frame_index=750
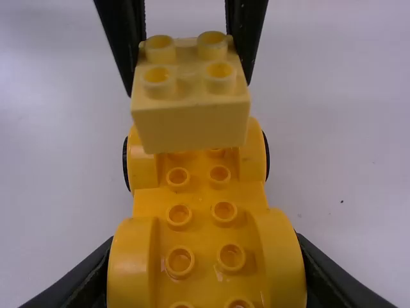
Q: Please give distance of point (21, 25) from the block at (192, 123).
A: That's roughly 27.3 centimeters.
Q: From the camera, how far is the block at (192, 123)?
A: 7.2 centimeters or so.
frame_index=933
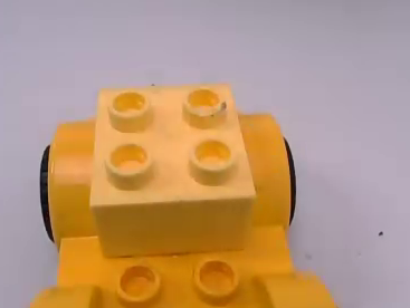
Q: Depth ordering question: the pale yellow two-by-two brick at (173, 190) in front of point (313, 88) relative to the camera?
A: yes
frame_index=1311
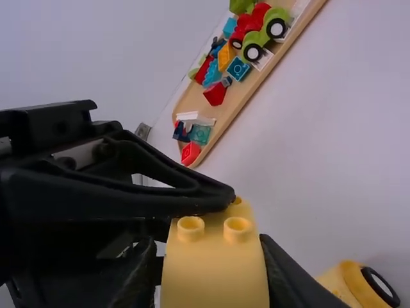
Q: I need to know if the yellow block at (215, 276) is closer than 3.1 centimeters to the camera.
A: no
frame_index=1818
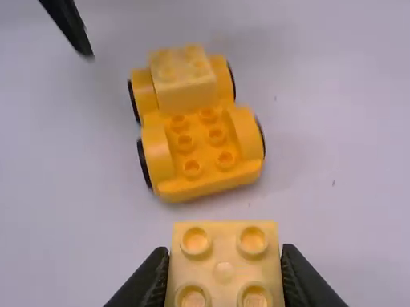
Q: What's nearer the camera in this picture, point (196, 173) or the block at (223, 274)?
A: Pretty sure it's the block at (223, 274).
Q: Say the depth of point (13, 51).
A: Around 25.5 centimeters.
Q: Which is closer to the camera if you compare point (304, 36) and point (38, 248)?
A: Should be point (38, 248).
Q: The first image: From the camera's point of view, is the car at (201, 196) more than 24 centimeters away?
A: no
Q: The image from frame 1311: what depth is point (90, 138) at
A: The depth is 13.3 centimeters.
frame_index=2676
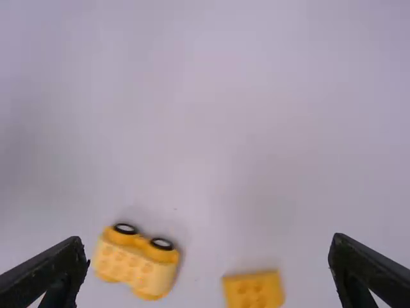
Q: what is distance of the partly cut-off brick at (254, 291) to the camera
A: The depth is 25.1 centimeters.
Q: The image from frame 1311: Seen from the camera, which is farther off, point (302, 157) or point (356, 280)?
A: It would be point (302, 157).
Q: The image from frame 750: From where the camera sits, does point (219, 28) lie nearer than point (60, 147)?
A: no
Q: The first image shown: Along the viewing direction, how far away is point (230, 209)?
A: Roughly 9.2 centimeters.
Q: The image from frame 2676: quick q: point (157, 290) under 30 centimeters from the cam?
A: yes
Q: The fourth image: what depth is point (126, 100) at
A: 21.1 centimeters, roughly.
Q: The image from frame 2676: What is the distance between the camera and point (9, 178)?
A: That's 34.0 centimeters.
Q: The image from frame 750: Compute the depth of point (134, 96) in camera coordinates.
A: That's 6.8 centimeters.
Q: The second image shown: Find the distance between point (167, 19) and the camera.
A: I'd say 20.3 centimeters.
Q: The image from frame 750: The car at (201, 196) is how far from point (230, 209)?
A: About 1.3 centimeters apart.
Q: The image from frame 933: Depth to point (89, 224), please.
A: Maybe 9.4 centimeters.
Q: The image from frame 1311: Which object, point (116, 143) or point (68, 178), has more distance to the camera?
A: Farther: point (116, 143)
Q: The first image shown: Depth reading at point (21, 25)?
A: Roughly 24.4 centimeters.
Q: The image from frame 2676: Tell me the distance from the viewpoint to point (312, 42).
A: Around 28.1 centimeters.
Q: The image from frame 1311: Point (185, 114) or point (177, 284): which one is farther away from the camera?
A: Point (185, 114) is deeper.
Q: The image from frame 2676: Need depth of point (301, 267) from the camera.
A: Somewhere near 26.2 centimeters.
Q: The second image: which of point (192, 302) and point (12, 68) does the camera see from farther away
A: Point (12, 68) is the more distant one.
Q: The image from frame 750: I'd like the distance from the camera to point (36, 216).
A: Somewhere near 11.2 centimeters.
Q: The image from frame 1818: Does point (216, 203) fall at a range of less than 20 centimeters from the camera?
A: yes
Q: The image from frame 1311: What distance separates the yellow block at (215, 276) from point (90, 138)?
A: Around 9.9 centimeters, point to point.
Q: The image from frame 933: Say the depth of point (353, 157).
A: 14.6 centimeters from the camera.
